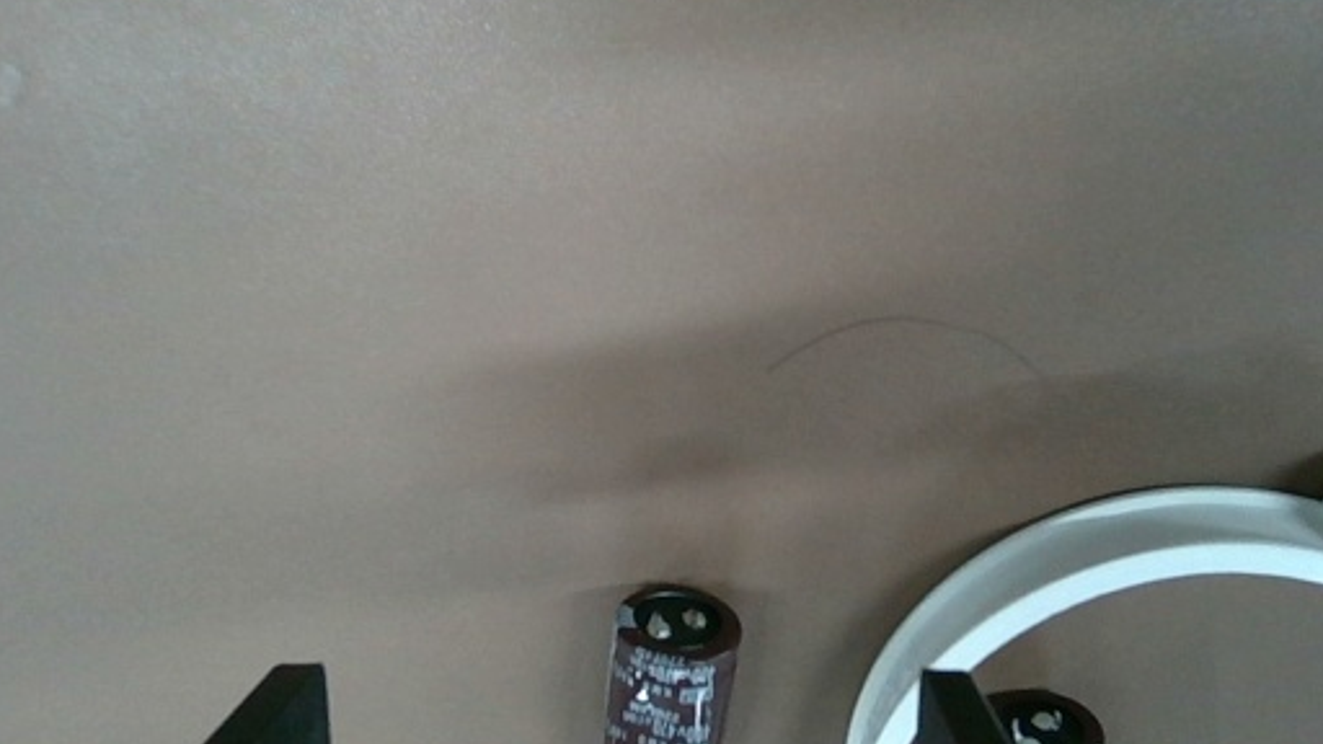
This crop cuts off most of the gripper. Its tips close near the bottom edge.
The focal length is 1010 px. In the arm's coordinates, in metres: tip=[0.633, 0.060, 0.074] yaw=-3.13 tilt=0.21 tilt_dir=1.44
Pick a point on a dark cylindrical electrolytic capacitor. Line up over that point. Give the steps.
Dark cylindrical electrolytic capacitor: at (673, 631)
Going straight down, the gripper lands at: (651, 507)
Offset right in the image: about 0.006 m
Offset up in the image: about -0.023 m
Image right, in the arm's axes = (cos(yaw), sin(yaw)) = (cos(-3.13), sin(-3.13)) = (-1.000, -0.012)
Image up, in the arm's axes = (-sin(yaw), cos(yaw)) = (0.012, -1.000)
Move = offset right * image right + offset up * image up = 0.006 * (-1.000, -0.012) + (-0.023) * (0.012, -1.000) = (-0.006, 0.023) m
New position = tip + move = (0.633, 0.060) + (-0.006, 0.023) = (0.627, 0.083) m
Length of the move = sqrt((-0.006)^2 + 0.023^2) = 0.024 m
Lined up before the move (within 0.02 m)? 0.024 >= 0.02, so no
